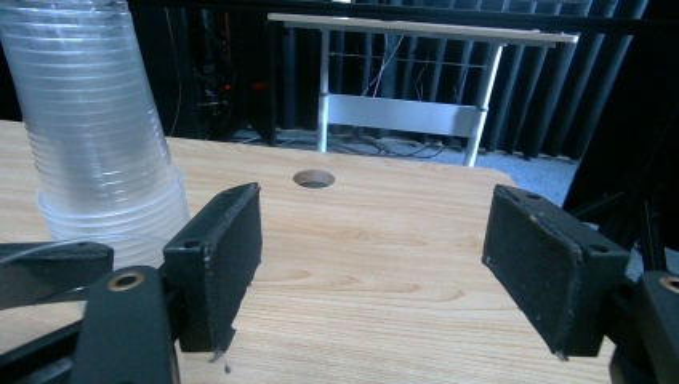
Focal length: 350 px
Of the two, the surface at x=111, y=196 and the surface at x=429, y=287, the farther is the surface at x=429, y=287.
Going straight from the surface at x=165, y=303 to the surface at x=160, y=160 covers 15 centimetres.
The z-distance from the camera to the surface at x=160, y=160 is 20 centimetres.
